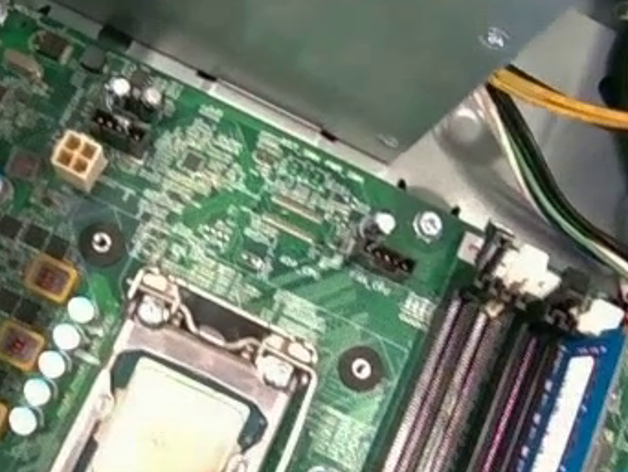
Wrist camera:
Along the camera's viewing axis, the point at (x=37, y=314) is 0.18 metres out.
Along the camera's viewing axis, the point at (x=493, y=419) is 0.19 metres out.
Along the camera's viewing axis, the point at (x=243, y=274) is 0.19 metres out.
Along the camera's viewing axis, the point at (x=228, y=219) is 0.19 metres out.
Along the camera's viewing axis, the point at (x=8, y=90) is 0.19 metres out.
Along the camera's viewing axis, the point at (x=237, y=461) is 0.18 metres out.
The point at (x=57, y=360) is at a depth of 0.17 metres.
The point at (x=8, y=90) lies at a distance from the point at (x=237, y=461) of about 0.11 metres.
